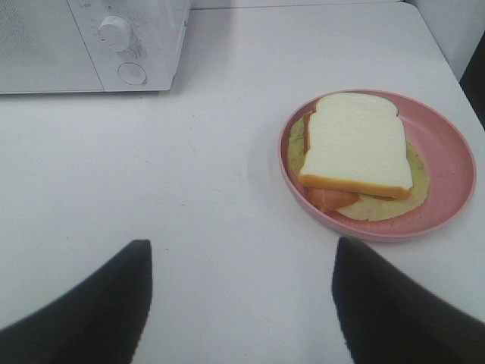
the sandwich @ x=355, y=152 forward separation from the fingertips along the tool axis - 26.6 centimeters
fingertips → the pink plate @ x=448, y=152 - 39.5 centimeters
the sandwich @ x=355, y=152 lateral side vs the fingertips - right
